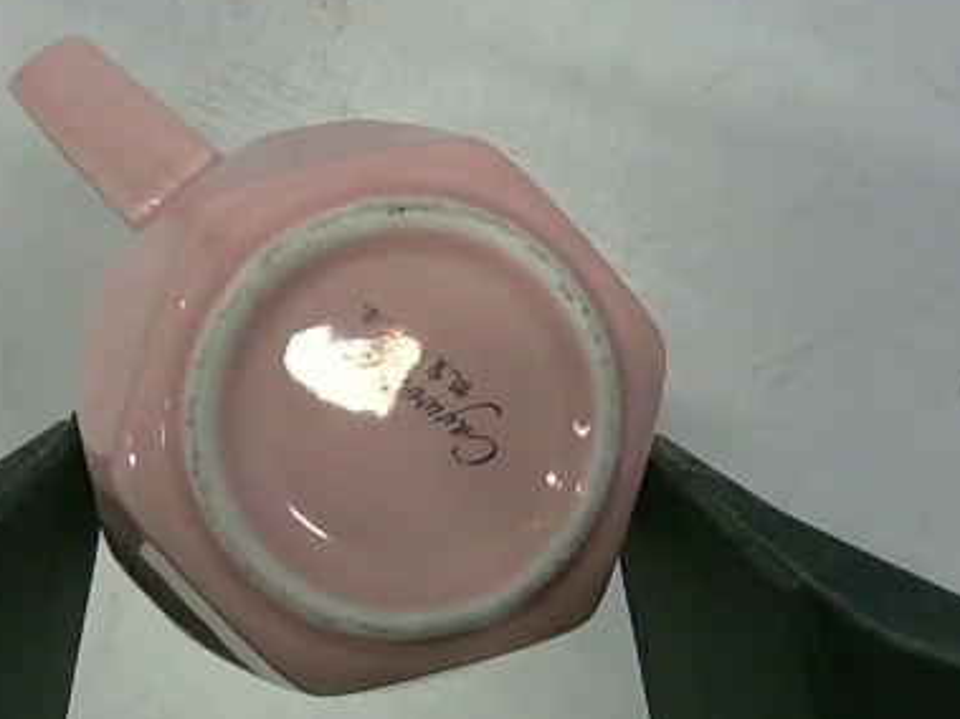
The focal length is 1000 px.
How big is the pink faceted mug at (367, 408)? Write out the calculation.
Real span ≈ 6.8 cm
Edges: (92, 339), (640, 478)
Apparent span = √((640 − 92)² + (478 − 339)²) = 565 px
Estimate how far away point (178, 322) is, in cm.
10.5
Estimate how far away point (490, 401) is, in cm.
10.9
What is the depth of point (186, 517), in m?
0.106
